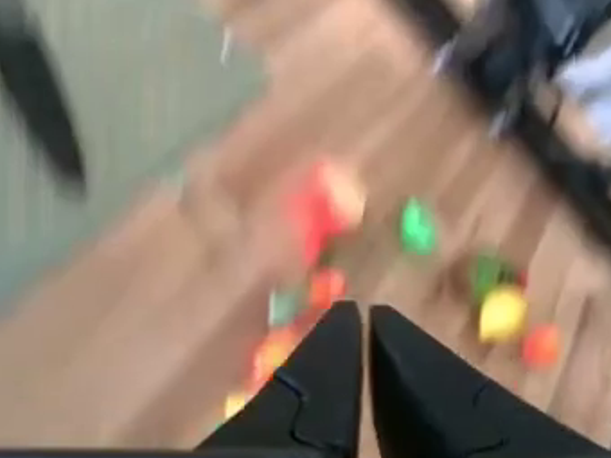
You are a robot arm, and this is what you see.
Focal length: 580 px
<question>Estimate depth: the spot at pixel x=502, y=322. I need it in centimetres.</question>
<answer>54.3</answer>
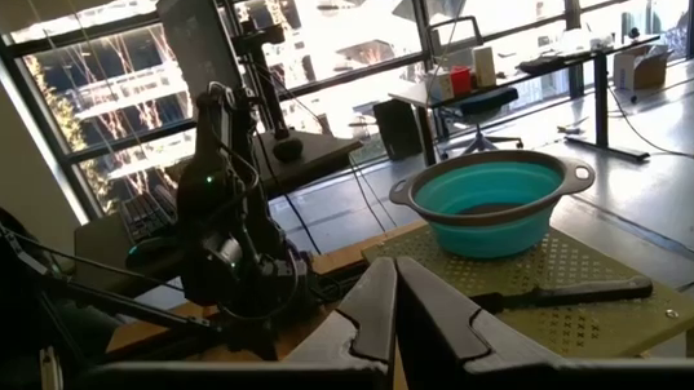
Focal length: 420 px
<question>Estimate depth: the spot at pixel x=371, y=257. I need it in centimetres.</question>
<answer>57.7</answer>
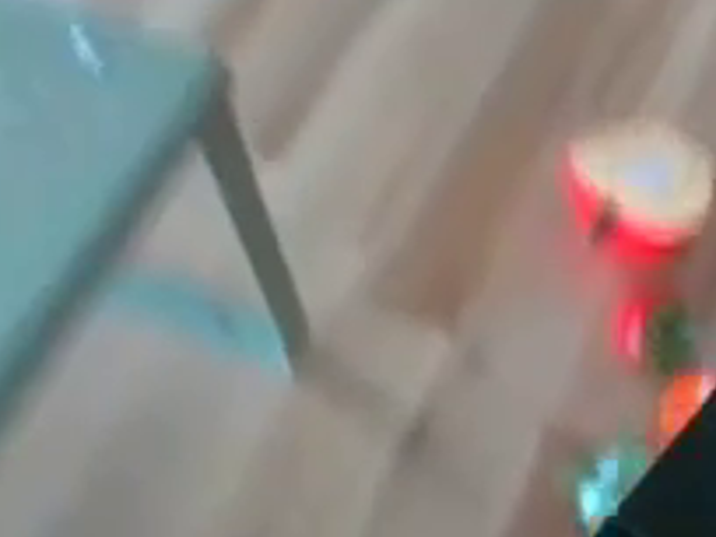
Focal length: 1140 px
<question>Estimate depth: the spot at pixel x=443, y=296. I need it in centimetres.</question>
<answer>42.0</answer>
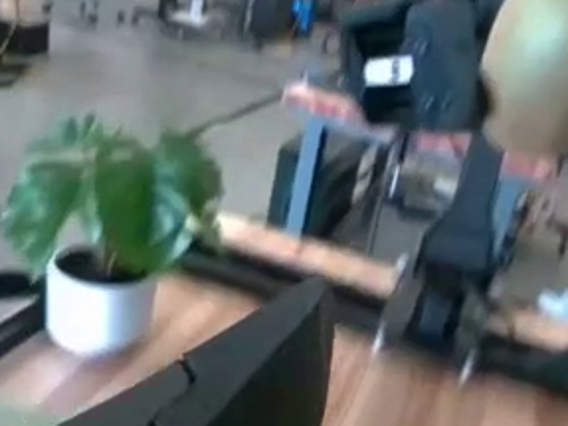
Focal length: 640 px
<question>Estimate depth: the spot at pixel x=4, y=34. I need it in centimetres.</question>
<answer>445.3</answer>
